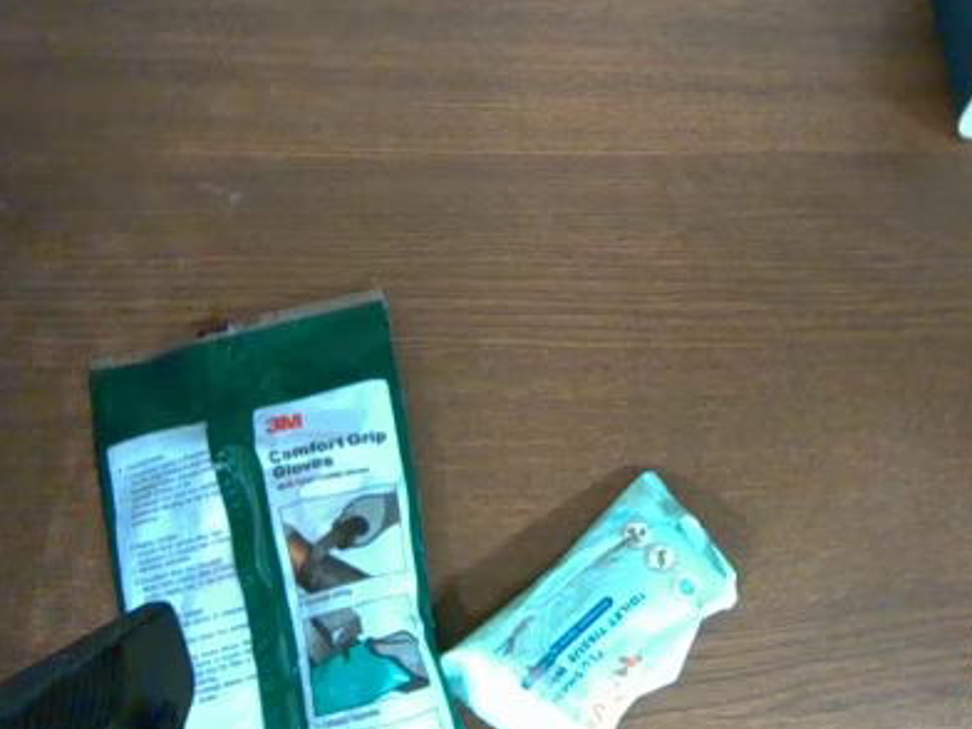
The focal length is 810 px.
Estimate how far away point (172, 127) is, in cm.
40.6
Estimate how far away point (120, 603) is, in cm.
34.5
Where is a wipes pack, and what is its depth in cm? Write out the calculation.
Position in the image: (583, 645)
Edges: (546, 573), (651, 689)
Apparent size = sqrt((651 - 546)^2 + (689 - 573)^2) = 156 px
True size: about 6.2 cm
Depth = focal length * true size / apparent size = 810 * 6.2 / 156 = 32.2 cm
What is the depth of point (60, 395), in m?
0.367
